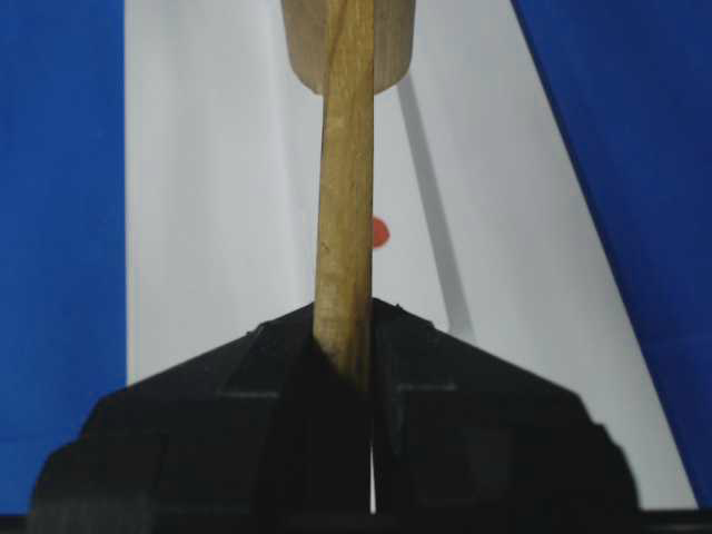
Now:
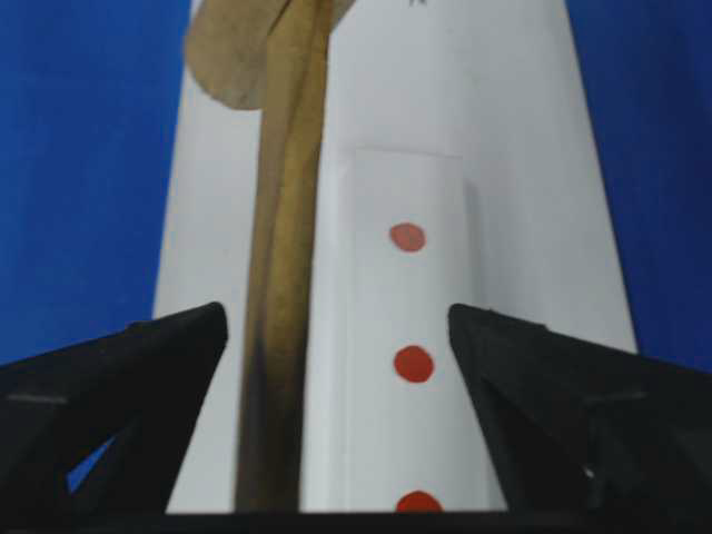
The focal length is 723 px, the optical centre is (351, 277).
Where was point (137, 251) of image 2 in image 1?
[106, 97]
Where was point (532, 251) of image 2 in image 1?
[447, 45]
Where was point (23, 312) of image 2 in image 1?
[17, 154]
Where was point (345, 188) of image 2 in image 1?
[276, 20]
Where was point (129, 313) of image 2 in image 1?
[106, 141]
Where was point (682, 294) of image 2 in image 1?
[586, 58]
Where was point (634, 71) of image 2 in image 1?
out of view
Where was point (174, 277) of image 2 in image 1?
[139, 110]
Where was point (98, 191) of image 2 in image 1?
[67, 59]
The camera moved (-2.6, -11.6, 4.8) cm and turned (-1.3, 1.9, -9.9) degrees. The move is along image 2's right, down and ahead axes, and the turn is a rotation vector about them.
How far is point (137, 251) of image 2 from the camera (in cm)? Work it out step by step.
In image 1: (106, 97)
Lens distortion: small
With the camera's turn undone = (106, 97) rotated by (1.3, -1.9, 9.9) degrees = (114, 35)
Parallax in y = 35 - 251 = -216 px
Pixels from centre = 35 - 277 = -242 px
Depth = (focal length × move down - pixels from centre × move ahead) / parallax = (723 × (-11.6) - (-242) × 4.8) / (-216) = (-8386.8 - (-1161.6)) / (-216) = -7225.2 / (-216) = 33.4 cm
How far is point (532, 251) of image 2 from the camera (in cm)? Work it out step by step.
In image 1: (447, 45)
Lens distortion: small
With the camera's turn undone = (447, 45) rotated by (1.3, -1.9, 9.9) degrees = (463, 46)
Parallax in y = 46 - 251 = -205 px
Pixels from centre = 46 - 277 = -231 px
Depth = (focal length × move down - pixels from centre × move ahead) / parallax = (723 × (-11.6) - (-231) × 4.8) / (-205) = (-8386.8 - (-1108.8)) / (-205) = -7278 / (-205) = 35.5 cm
